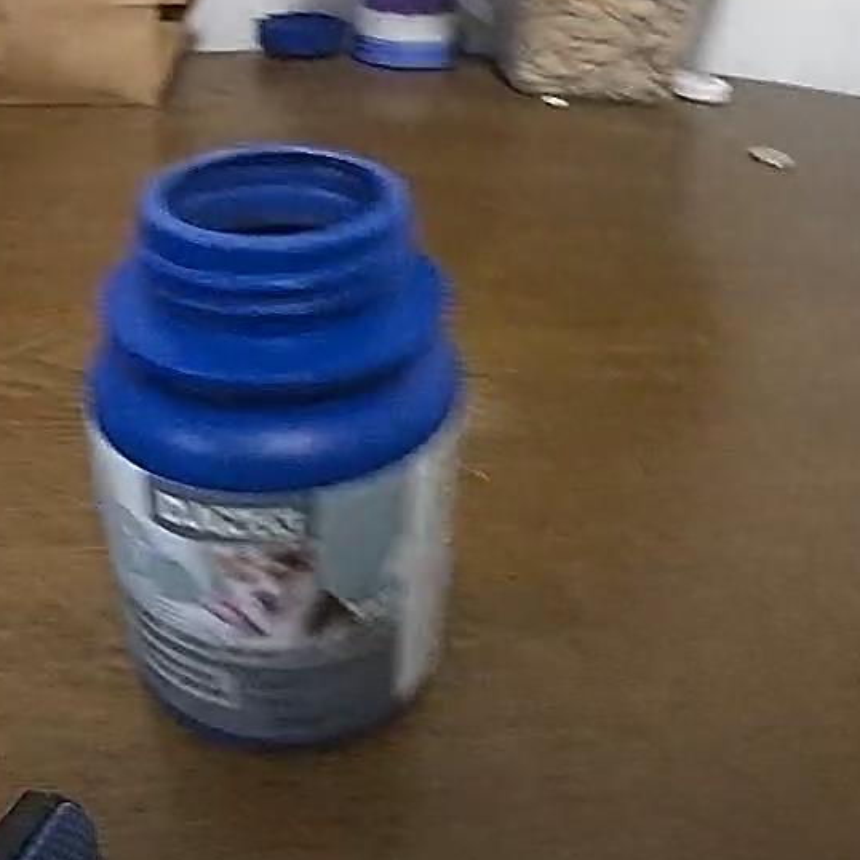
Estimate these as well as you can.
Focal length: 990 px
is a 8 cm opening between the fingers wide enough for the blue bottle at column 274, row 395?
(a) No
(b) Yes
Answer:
(b) Yes
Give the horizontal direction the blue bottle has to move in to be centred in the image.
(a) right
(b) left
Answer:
(a) right
